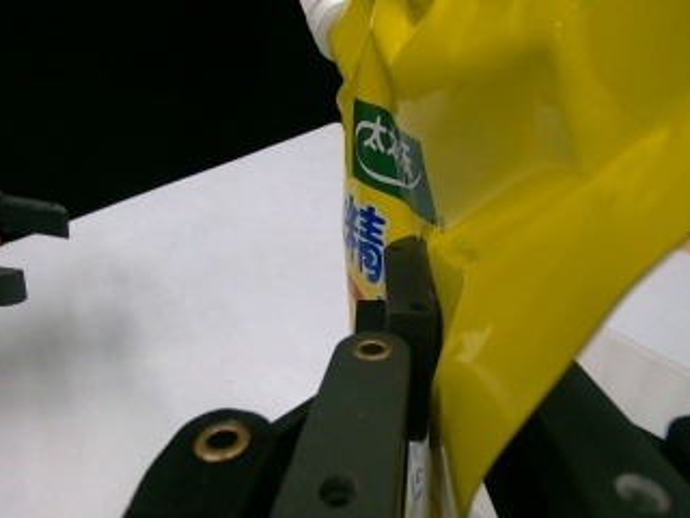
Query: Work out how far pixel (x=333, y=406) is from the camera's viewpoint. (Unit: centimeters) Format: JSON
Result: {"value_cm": 6.2}
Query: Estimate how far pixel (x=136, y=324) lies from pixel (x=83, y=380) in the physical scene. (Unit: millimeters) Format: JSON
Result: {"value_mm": 58}
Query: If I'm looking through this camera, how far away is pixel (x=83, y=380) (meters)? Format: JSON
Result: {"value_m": 0.349}
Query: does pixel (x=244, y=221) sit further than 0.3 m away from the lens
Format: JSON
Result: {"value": true}
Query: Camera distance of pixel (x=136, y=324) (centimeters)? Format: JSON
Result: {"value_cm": 39.1}
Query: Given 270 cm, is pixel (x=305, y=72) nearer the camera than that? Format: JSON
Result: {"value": true}
